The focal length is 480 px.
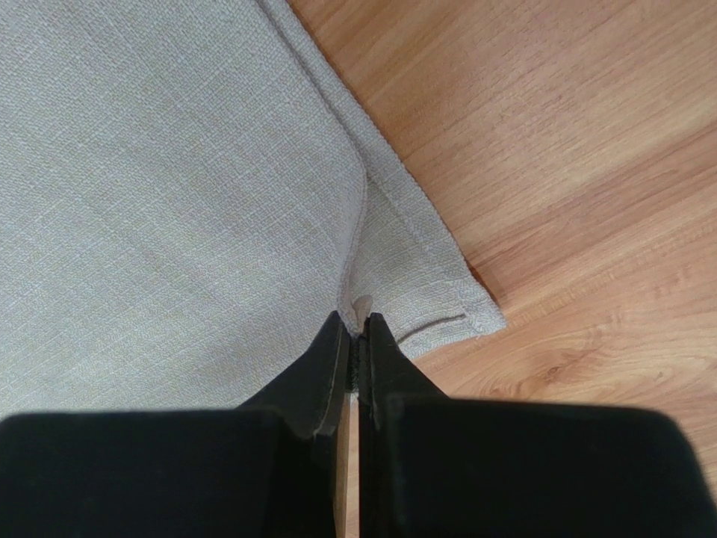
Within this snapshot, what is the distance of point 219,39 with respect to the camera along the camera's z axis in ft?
0.415

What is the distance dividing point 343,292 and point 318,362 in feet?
0.214

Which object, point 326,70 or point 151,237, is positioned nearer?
point 326,70

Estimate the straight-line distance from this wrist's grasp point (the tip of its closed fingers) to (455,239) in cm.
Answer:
4.2

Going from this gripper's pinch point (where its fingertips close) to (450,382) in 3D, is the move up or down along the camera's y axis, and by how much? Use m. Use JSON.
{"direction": "down", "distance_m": 0.027}

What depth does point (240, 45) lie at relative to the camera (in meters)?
0.127

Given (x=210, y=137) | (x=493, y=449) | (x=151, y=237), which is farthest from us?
(x=151, y=237)

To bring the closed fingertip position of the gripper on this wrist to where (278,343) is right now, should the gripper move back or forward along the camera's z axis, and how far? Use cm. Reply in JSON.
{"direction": "forward", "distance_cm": 3.3}

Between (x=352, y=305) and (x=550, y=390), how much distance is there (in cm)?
8.3

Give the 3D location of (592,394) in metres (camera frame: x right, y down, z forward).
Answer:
(0.088, 0.047, 0.181)

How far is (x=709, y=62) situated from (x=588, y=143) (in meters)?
0.032

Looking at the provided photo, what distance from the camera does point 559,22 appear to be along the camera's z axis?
117mm

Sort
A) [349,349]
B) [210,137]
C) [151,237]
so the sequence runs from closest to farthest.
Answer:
[349,349] → [210,137] → [151,237]

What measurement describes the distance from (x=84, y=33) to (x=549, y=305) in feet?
0.531

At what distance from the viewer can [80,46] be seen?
5.15 inches

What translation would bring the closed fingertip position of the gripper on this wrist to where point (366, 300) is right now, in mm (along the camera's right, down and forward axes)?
(5, -6, 17)

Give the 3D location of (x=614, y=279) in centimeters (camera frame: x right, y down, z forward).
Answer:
(8.2, 0.3, 15.4)

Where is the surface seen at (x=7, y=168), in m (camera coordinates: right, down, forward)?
(-0.114, -0.033, 0.153)

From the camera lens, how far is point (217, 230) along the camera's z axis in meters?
0.158

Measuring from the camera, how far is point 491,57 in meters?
0.123

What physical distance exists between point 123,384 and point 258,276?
0.088 metres

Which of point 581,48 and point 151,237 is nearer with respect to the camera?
point 581,48

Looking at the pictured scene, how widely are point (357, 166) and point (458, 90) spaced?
35mm

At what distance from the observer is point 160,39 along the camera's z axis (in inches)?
5.04

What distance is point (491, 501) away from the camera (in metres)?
0.030

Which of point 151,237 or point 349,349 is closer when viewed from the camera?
point 349,349

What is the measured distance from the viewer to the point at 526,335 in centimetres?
16.9
